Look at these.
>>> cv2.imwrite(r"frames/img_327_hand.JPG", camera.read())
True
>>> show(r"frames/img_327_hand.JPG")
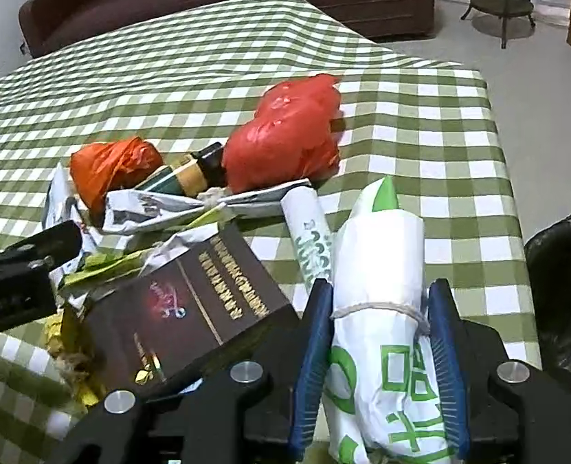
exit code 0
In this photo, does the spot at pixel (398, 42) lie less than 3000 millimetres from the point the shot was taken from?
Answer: Yes.
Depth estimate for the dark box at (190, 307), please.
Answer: 173 millimetres.
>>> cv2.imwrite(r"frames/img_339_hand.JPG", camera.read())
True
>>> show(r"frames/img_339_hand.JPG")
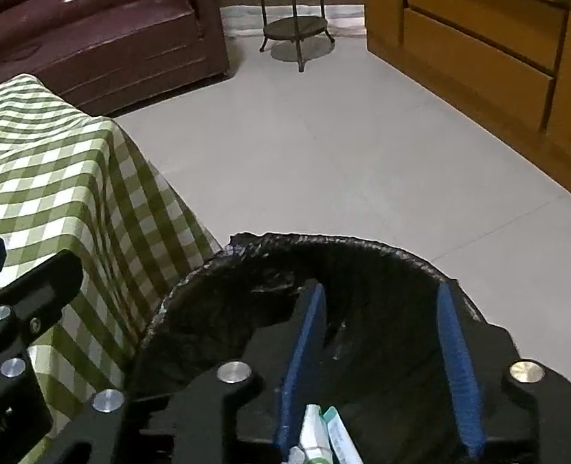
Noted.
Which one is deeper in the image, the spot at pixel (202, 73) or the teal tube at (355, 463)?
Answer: The spot at pixel (202, 73).
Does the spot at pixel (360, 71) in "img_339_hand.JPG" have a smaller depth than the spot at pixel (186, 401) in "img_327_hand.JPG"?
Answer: No.
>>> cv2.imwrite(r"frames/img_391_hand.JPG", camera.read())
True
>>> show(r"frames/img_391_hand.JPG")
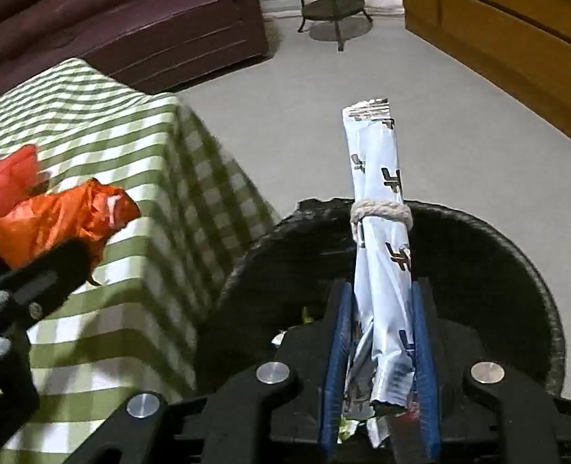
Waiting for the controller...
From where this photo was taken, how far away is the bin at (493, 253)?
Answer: 260 millimetres.
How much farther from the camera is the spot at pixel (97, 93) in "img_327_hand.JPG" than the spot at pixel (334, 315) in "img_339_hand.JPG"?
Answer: 72 millimetres.
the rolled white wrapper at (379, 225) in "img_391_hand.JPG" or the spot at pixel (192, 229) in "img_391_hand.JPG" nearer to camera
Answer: The rolled white wrapper at (379, 225) in "img_391_hand.JPG".
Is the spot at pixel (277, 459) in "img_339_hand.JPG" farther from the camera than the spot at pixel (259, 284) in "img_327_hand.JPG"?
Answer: No.
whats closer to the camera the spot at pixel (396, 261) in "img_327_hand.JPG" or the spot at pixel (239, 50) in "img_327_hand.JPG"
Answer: The spot at pixel (396, 261) in "img_327_hand.JPG".
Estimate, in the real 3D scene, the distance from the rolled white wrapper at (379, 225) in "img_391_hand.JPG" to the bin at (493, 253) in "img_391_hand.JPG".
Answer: 176 millimetres.
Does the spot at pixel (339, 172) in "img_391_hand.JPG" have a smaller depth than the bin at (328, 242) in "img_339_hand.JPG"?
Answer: No.
